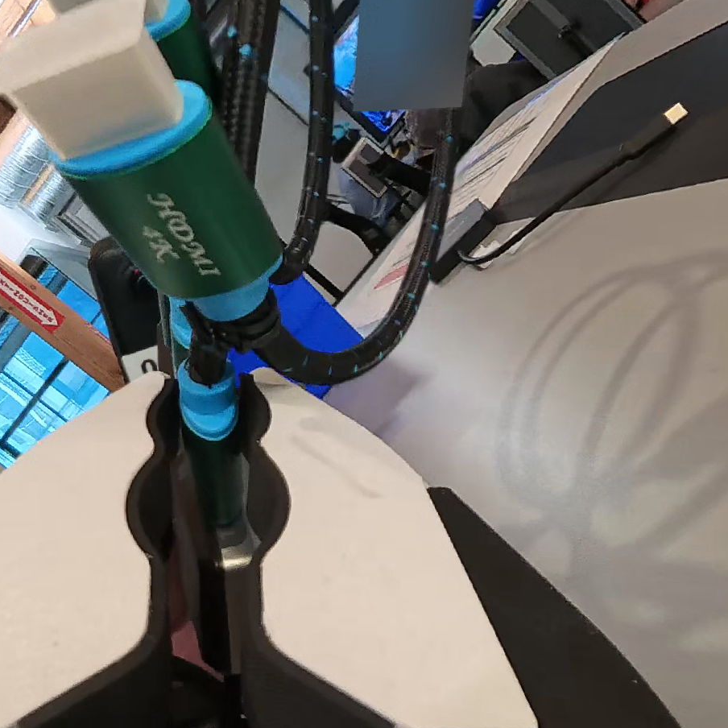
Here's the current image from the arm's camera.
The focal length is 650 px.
Could you estimate how far the point at (47, 167) is from the camera in centimetres? about 460.4 cm
Please give distance of the point at (569, 22) from the point at (557, 643). Give it in centimetres. about 224.3 cm
Please estimate how far the point at (47, 167) lies from the point at (73, 437). Give it in centimetres. about 529.6 cm
Answer this for the image: the point at (77, 609) closer to the camera than the point at (266, 6)? yep
What depth would a depth sensor at the camera report for the point at (73, 437) in centimetres? about 9.7 cm
Which is at less depth: the point at (569, 22) or the point at (188, 223)? the point at (188, 223)
Determine whether the point at (557, 643) is located at a distance greater than 16 cm from the camera. nope
distance from the point at (188, 223) to the point at (77, 609) in centimetres? about 5.0 cm
